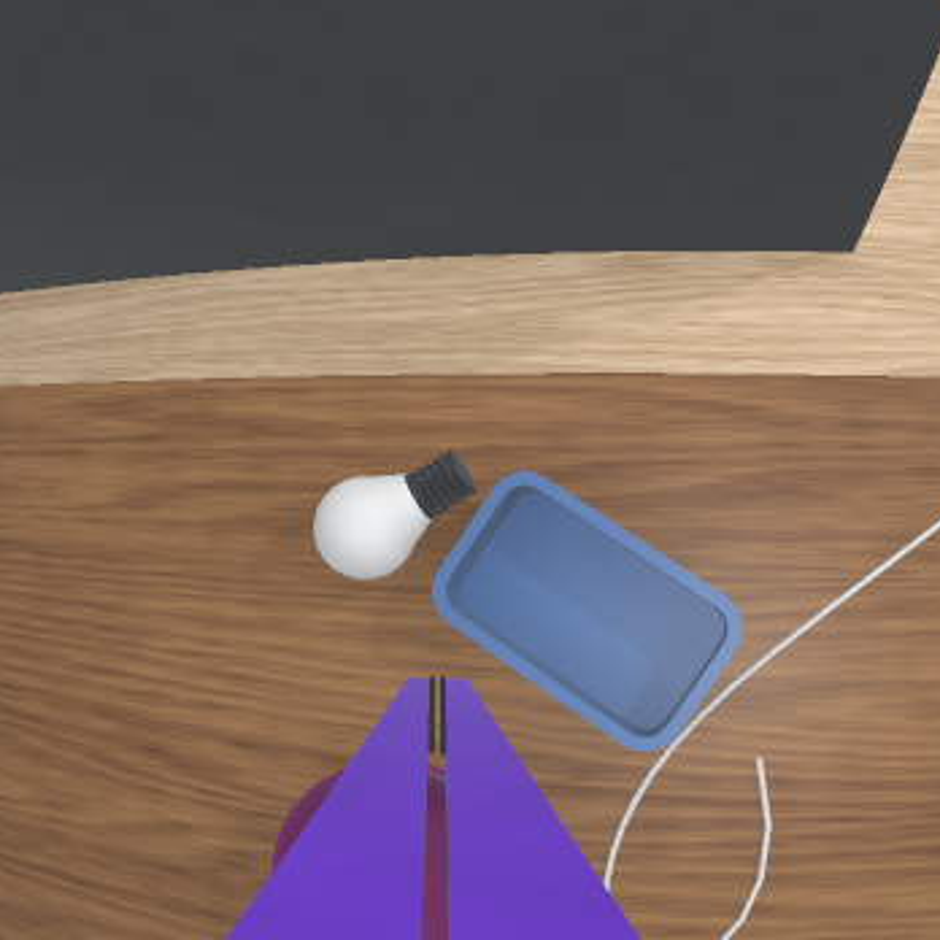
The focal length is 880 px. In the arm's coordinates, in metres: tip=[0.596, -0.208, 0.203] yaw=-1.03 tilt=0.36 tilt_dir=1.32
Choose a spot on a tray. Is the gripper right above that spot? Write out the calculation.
Tray: at (587, 611)
Where the gripper would land: (578, 638)
Offset right in the picture ≈ 0.005 m
Offset up in the picture ≈ 0.014 m
Picture right, in the arm's axes = (cos(yaw), sin(yaw)) = (cos(-1.03), sin(-1.03)) = (0.515, -0.857)
Picture up, in the arm's axes = (-sin(yaw), cos(yaw)) = (0.857, 0.515)
Move = offset right × picture right + offset up × picture up = 0.005 × (0.515, -0.857) + 0.014 × (0.857, 0.515) = (0.015, 0.003) m
Target = tip + move = (0.596, -0.208) + (0.015, 0.003) = (0.611, -0.205) m
Length of the move = √(0.015² + 0.003²) = 0.015 m
Lined up (within 0.02 m)? 0.015 < 0.02, so yes
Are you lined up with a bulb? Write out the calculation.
Bulb: at (384, 514)
Where the gripper would land: (578, 638)
Offset right in the picture ≈ -0.085 m
Offset up in the picture ≈ 0.058 m
Picture right, in the arm's axes = (cos(yaw), sin(yaw)) = (cos(-1.03), sin(-1.03)) = (0.515, -0.857)
Picture up, in the arm's axes = (-sin(yaw), cos(yaw)) = (0.857, 0.515)
Move = offset right × picture right + offset up × picture up = -0.085 × (0.515, -0.857) + 0.058 × (0.857, 0.515) = (0.006, 0.103) m
Target = tip + move = (0.596, -0.208) + (0.006, 0.103) = (0.602, -0.105) m
Length of the move = √(0.006² + 0.103²) = 0.103 m
Lined up (within 0.02 m)? 0.103 ≥ 0.02, so no
